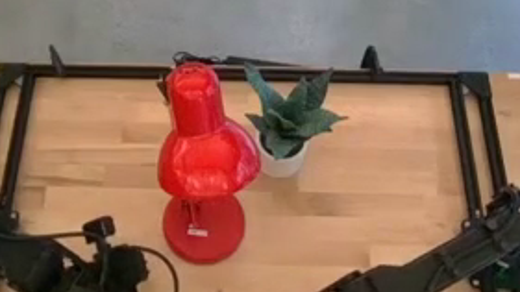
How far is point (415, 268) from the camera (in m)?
0.596
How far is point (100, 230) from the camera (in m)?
0.903
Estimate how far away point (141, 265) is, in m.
0.860
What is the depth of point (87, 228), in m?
0.918
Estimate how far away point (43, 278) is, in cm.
75.8
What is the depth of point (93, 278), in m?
0.848
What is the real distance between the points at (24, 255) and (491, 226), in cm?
55.1
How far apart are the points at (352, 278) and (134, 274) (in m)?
0.374
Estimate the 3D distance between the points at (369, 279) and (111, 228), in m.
0.456
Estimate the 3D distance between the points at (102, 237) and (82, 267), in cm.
11.4
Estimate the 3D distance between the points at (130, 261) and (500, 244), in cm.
49.2
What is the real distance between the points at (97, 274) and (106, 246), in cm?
7.4
